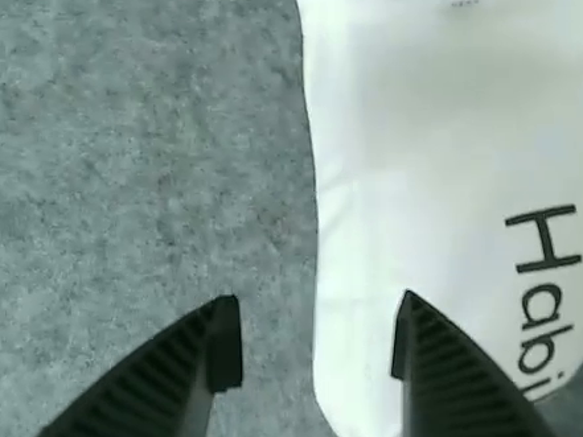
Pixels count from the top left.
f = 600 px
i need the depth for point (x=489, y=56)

21.2cm.

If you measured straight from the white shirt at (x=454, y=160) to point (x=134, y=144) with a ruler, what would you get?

12.0cm.

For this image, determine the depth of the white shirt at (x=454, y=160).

21.4cm.

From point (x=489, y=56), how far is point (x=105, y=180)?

15.0cm.

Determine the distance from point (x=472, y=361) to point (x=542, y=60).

14.3cm.

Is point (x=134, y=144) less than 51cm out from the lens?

Yep.

